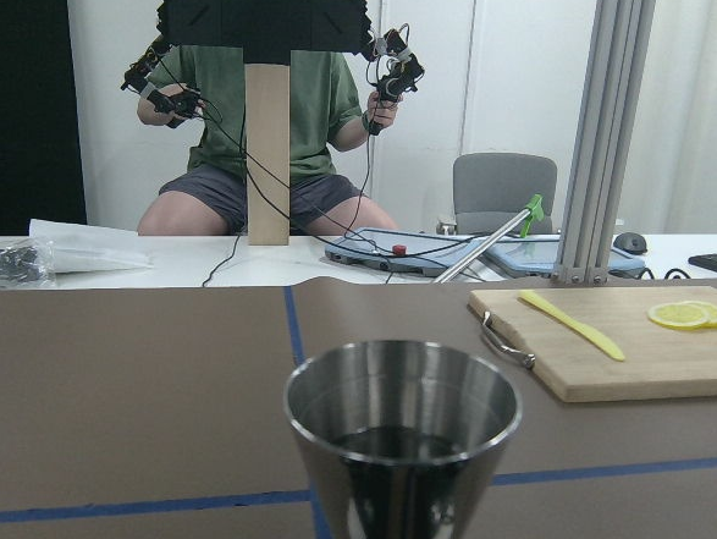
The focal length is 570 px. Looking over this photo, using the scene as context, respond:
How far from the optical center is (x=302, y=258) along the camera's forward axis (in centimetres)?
123.0

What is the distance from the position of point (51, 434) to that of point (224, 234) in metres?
1.16

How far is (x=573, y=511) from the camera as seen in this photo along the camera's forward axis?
34.3 cm

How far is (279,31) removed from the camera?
1190mm

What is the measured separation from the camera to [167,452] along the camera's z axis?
38.3 centimetres

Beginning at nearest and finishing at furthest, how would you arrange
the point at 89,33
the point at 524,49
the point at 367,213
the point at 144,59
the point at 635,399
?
the point at 635,399 < the point at 144,59 < the point at 367,213 < the point at 89,33 < the point at 524,49

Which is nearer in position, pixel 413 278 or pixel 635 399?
pixel 635 399

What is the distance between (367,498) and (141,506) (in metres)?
0.21

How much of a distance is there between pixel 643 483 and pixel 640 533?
5.2 cm

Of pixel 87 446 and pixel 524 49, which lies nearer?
pixel 87 446

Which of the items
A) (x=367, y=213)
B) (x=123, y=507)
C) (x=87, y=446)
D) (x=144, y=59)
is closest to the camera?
(x=123, y=507)

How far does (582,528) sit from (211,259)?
3.234 ft

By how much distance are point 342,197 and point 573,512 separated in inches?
52.03

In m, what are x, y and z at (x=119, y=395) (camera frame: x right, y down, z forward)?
(-0.192, 0.101, 0.452)

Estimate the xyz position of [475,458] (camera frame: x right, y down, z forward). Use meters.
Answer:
(0.037, 0.060, 0.180)

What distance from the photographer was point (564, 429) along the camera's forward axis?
0.43 m

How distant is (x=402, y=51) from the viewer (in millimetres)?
1292

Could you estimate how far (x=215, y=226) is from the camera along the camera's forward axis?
148.0 centimetres

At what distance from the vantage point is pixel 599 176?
27.89 inches

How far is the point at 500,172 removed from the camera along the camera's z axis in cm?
240.6

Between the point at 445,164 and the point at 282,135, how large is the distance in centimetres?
160.1

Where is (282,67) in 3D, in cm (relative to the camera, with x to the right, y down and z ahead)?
(-16.2, -43.0, 121.9)

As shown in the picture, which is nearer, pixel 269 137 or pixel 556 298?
pixel 556 298
